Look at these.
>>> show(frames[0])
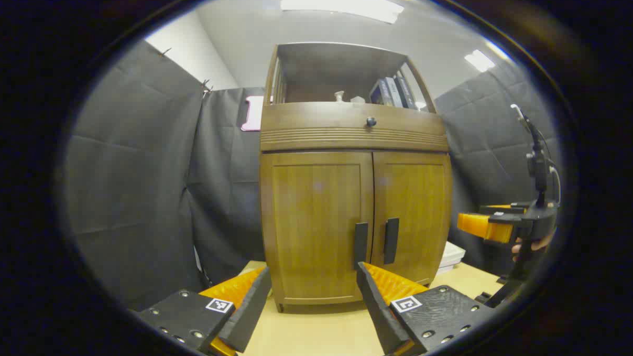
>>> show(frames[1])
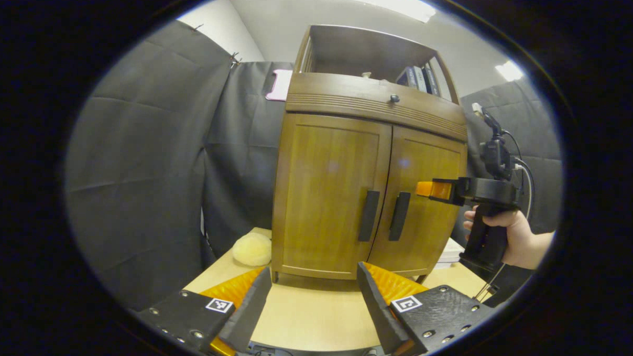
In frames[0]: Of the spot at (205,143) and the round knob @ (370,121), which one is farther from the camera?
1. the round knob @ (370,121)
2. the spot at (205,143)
2
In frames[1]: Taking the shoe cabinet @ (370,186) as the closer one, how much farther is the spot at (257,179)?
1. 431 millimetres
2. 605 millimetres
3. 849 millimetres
2
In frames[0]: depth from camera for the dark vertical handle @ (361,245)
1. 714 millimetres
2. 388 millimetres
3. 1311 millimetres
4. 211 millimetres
2
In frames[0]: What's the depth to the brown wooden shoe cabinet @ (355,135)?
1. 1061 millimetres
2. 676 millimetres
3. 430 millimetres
3
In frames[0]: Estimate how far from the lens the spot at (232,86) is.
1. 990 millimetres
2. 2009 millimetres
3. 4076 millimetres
2
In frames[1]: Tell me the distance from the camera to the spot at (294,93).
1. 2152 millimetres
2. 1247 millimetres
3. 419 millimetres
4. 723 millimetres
3
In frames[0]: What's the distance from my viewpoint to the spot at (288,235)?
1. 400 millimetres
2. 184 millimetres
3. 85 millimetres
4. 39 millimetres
1
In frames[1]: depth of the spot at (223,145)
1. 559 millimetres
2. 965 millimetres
2
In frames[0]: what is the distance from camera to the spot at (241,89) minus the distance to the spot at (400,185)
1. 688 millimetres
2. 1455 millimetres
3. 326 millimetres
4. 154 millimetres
1
